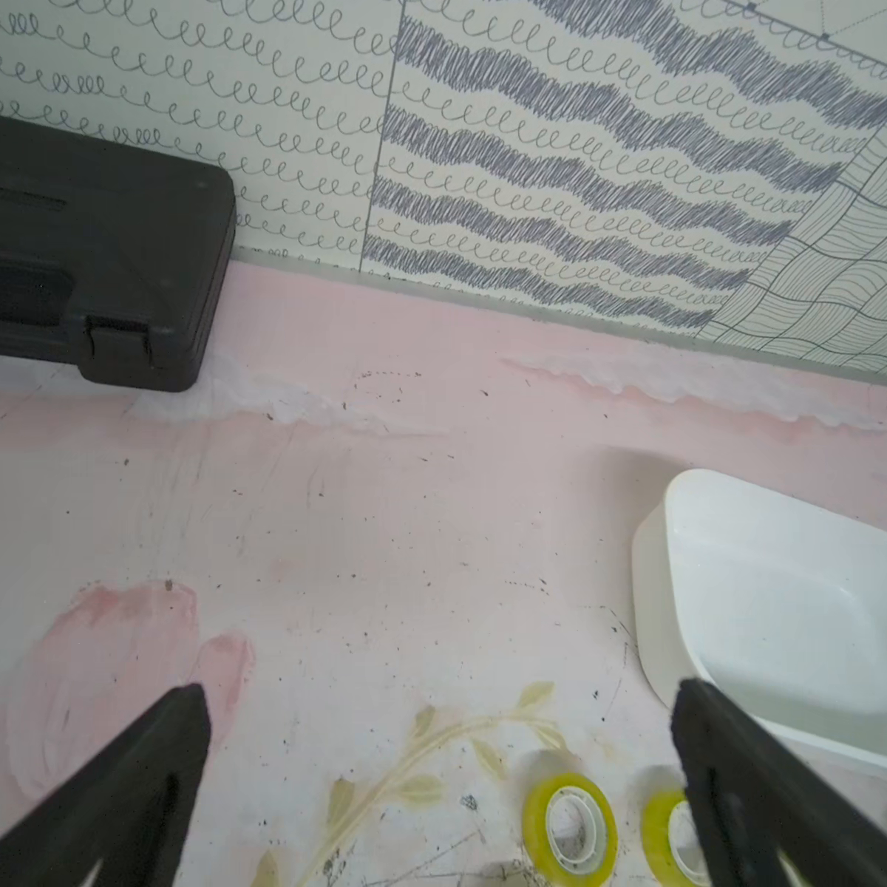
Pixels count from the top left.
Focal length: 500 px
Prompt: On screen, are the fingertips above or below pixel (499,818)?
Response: above

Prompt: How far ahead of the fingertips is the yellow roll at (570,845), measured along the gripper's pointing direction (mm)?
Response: 88 mm

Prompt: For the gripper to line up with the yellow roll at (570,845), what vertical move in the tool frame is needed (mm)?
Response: 230 mm down

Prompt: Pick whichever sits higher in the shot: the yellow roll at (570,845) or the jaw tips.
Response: the jaw tips

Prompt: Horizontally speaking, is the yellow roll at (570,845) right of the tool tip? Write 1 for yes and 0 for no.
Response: 1

